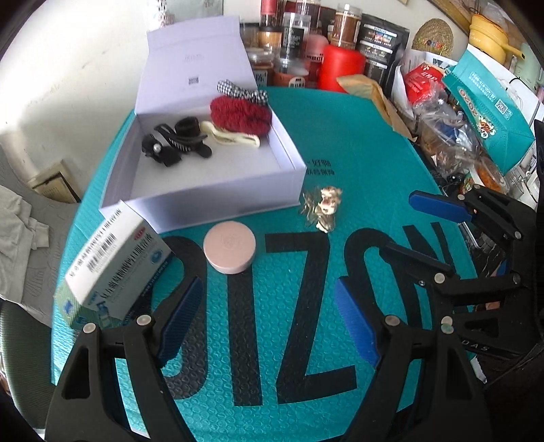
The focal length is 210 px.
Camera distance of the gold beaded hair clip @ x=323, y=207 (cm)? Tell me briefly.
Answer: Approximately 21 centimeters.
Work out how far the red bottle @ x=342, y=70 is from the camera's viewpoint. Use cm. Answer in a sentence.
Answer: Its depth is about 36 centimeters.
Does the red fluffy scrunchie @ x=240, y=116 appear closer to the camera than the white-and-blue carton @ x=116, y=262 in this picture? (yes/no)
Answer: no
